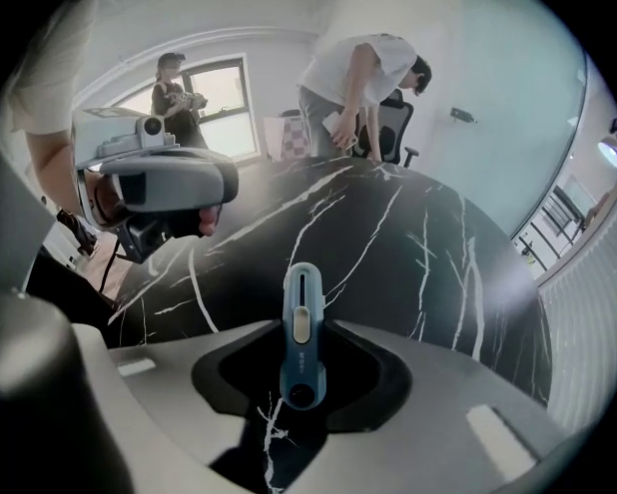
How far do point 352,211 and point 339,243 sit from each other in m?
0.08

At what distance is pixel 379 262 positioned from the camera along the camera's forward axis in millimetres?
177

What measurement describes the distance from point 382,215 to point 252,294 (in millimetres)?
230

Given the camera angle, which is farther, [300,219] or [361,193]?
[361,193]

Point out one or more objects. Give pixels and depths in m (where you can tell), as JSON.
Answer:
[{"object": "utility knife", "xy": [302, 335]}, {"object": "black marble worktop", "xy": [407, 245], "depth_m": 0.193}]

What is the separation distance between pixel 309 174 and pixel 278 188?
95mm

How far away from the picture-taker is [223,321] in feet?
0.45

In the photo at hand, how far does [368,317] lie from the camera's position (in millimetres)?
136

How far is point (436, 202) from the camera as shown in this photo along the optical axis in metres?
0.27

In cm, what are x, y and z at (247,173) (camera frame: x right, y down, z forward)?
(-16.9, -20.4, 37.5)

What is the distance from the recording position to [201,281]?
0.17 metres

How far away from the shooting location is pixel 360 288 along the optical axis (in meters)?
0.16

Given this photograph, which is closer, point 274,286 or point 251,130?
point 274,286

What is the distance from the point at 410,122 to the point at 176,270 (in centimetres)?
199.8

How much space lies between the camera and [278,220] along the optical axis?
0.24 meters

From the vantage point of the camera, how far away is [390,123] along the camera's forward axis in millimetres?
1037

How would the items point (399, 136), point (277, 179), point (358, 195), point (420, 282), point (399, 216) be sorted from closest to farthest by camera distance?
point (420, 282) → point (399, 216) → point (358, 195) → point (277, 179) → point (399, 136)

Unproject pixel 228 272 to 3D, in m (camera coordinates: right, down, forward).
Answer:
(-0.102, 0.033, 0.176)
